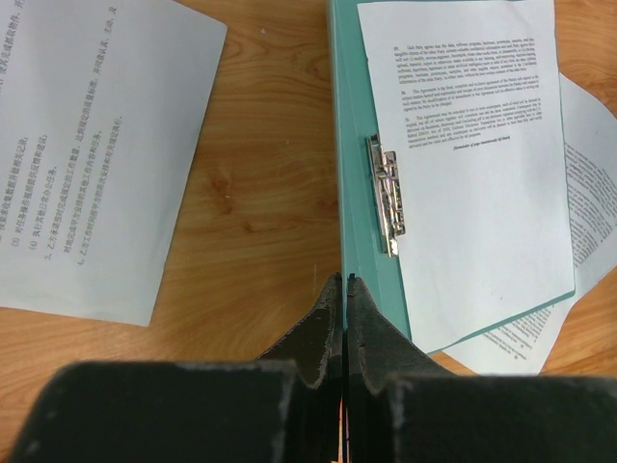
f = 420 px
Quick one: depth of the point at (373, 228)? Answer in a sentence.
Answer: The distance from the camera to the point at (373, 228) comes out to 33.4 cm.
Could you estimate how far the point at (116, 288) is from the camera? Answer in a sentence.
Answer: The point at (116, 288) has a depth from the camera of 28.4 cm.
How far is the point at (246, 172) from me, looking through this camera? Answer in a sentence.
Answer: Measured from the camera, the point at (246, 172) is 30.5 cm away.
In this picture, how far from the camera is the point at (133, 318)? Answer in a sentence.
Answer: Looking through the camera, the point at (133, 318) is about 28.9 cm away.
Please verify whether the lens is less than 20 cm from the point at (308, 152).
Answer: no
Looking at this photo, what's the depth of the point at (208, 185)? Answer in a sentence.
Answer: Seen from the camera, the point at (208, 185) lies at a depth of 29.8 cm.
